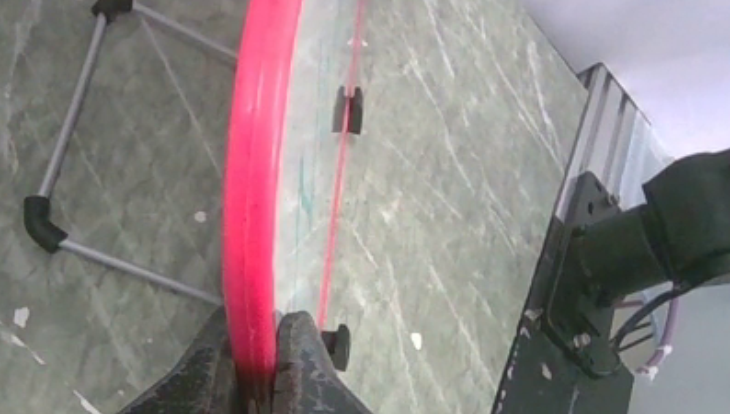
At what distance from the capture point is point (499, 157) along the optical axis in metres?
0.645

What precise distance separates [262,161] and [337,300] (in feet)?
1.150

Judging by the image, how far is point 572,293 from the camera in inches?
24.57

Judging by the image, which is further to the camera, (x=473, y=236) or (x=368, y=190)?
(x=473, y=236)

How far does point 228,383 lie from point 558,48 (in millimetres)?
823

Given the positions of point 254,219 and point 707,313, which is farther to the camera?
point 707,313

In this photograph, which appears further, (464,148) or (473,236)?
(464,148)

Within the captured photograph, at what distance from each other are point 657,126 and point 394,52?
42.1 cm

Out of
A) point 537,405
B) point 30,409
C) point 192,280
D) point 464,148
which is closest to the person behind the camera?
point 30,409

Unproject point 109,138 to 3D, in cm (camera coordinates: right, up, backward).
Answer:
(-12.6, 3.3, -38.3)

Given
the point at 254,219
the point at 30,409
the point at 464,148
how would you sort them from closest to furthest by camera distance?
the point at 254,219 → the point at 30,409 → the point at 464,148

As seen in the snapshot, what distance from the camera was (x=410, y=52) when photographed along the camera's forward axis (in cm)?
61.4

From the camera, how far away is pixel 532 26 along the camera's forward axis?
0.787m

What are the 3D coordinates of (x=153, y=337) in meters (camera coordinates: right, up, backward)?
(-0.098, -0.060, -0.357)

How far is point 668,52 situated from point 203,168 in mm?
595

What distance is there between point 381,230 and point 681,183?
8.89 inches

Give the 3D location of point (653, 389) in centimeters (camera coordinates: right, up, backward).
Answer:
(23.7, -15.1, -67.1)

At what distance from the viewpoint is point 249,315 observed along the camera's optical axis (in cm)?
11.3

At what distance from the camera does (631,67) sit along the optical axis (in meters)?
0.864

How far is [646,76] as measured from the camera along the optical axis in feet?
2.836

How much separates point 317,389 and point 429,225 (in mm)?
446

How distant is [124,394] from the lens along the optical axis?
336 millimetres

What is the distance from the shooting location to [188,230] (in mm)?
396
